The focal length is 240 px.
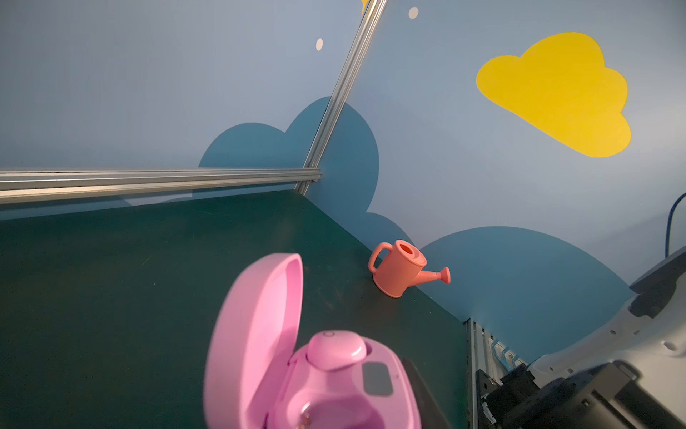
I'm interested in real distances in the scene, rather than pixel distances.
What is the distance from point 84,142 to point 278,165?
41.1 centimetres

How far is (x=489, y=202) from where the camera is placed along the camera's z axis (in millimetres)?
633

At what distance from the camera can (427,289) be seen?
0.749 m

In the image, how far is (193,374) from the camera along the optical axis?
11.53 inches

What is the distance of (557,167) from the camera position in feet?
1.842

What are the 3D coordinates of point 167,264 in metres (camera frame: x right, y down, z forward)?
(-0.275, 0.047, 0.385)

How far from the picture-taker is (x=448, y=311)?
73.3cm

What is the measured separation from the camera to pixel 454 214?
674 millimetres

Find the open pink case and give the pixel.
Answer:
[315,371]

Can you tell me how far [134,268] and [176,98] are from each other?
0.900ft

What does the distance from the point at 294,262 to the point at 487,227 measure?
0.682 metres

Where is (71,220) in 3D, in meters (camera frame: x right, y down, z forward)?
(-0.403, -0.019, 0.362)

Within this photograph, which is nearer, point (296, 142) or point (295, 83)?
point (295, 83)

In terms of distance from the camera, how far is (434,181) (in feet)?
2.222

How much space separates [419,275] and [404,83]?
19.20 inches

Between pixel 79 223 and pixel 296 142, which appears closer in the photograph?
pixel 79 223

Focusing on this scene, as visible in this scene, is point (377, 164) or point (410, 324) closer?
point (410, 324)

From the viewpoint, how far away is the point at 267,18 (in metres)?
0.456
